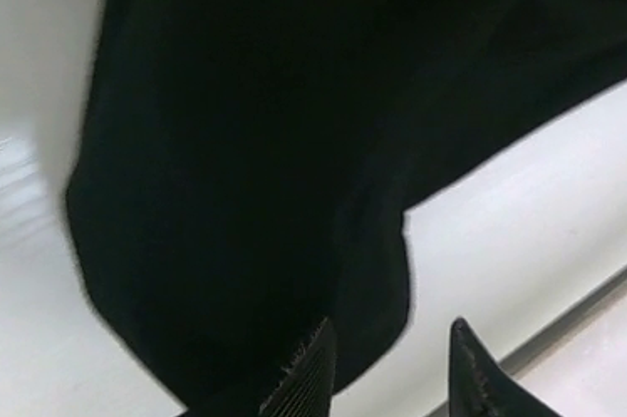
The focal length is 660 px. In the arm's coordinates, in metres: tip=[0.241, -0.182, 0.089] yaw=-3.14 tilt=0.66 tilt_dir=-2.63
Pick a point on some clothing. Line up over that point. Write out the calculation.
Clothing: at (337, 25)
Going straight down, the gripper lands at: (318, 257)
Gap right in the image ≈ 0.020 m
Gap up in the image ≈ 0.053 m
Image right, in the arm's axes = (cos(yaw), sin(yaw)) = (cos(-3.14), sin(-3.14)) = (-1.000, -0.002)
Image up, in the arm's axes = (-sin(yaw), cos(yaw)) = (0.002, -1.000)
Move = gap right × image right + gap up × image up = 0.020 × (-1.000, -0.002) + 0.053 × (0.002, -1.000) = (-0.020, -0.053) m
Target = tip + move = (0.241, -0.182) + (-0.020, -0.053) = (0.221, -0.235) m
Length of the move = √((-0.020)² + (-0.053)²) = 0.057 m
Lined up already (within 0.02 m)? 0.057 ≥ 0.02, so no
